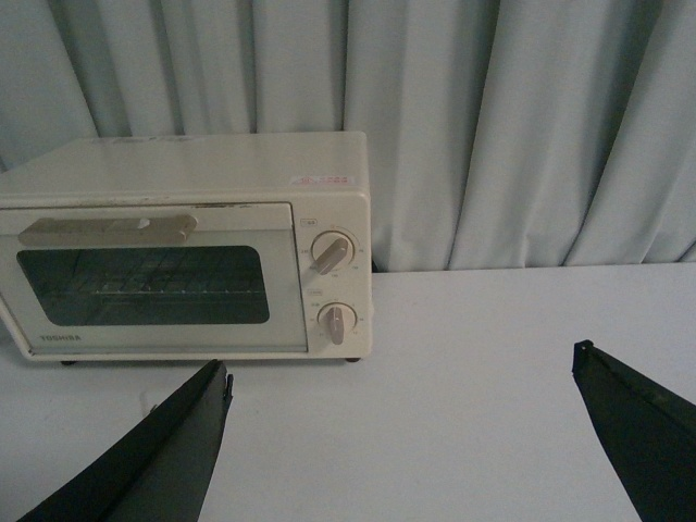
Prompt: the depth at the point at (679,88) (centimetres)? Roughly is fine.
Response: 46 centimetres

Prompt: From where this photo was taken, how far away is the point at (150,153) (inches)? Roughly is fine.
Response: 18 inches

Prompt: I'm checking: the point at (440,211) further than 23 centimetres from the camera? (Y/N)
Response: Y

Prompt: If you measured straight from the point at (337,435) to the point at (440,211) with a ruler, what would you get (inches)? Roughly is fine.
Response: 12 inches

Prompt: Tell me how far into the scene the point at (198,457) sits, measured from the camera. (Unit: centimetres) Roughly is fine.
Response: 8 centimetres

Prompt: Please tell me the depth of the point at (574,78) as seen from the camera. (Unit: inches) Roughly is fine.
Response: 18 inches

